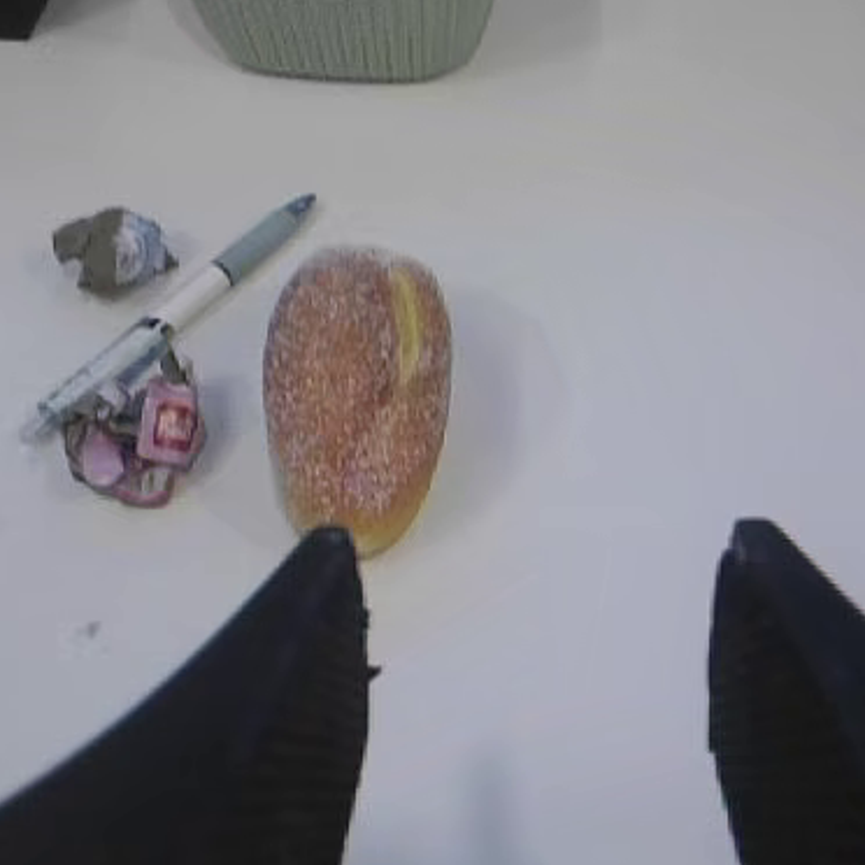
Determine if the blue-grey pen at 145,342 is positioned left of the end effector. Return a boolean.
true
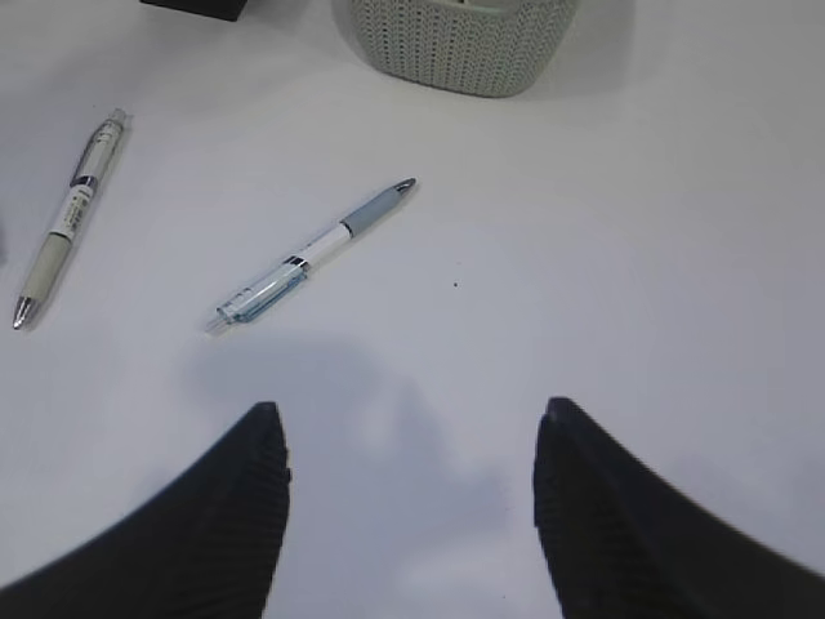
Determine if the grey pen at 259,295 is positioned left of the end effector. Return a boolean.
true
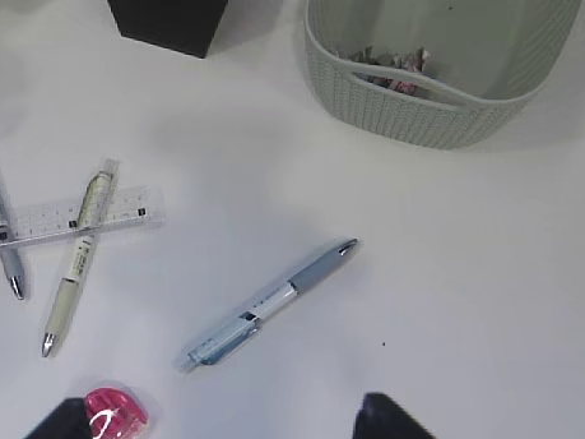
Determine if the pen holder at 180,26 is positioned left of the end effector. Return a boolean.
true
